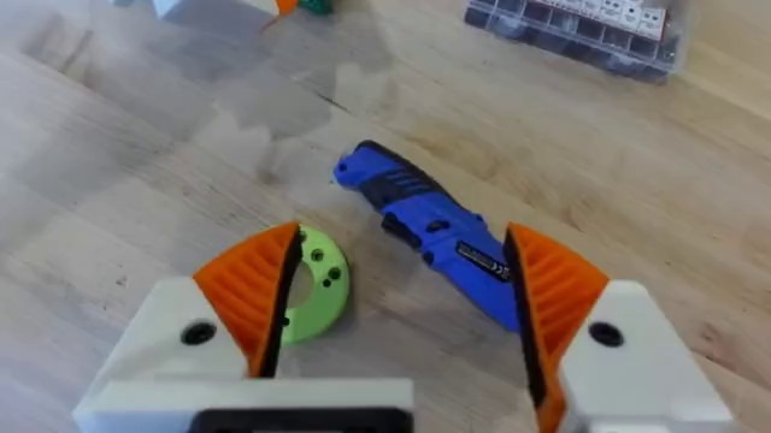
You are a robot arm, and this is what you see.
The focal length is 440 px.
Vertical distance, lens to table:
355 millimetres
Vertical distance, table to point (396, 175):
34 millimetres
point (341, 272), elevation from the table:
16 millimetres
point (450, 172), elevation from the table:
0 millimetres
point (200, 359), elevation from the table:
263 millimetres
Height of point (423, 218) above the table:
37 millimetres
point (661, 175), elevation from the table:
0 millimetres
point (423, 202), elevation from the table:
35 millimetres
